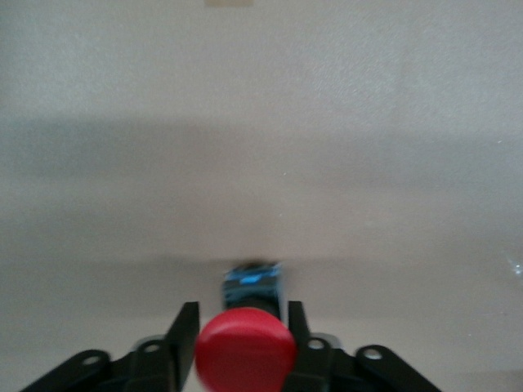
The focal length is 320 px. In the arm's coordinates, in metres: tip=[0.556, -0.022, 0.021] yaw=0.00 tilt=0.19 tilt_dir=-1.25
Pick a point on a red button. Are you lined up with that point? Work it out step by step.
Red button: pixel (246, 350)
Going straight down, the gripper lands at: (244, 319)
Gap right in the image ≈ 0.001 m
Gap up in the image ≈ 0.013 m (measured parallel to the ground, though from here the point appears below the landing spot)
Image right, in the arm's axes = (cos(yaw), sin(yaw)) = (cos(0.00), sin(0.00)) = (1.000, 0.000)
Image up, in the arm's axes = (-sin(yaw), cos(yaw)) = (0.000, 1.000)
Move = gap right · image right + gap up · image up = 0.001 · (1.000, 0.000) + 0.013 · (0.000, 1.000) = (0.001, 0.013) m
Target = tip + move = (0.556, -0.022) + (0.001, 0.013) = (0.557, -0.009) m
Distance to move = √(0.001² + 0.013²) = 0.013 m
Lined up (within 0.02 m)? 0.013 < 0.02, so yes
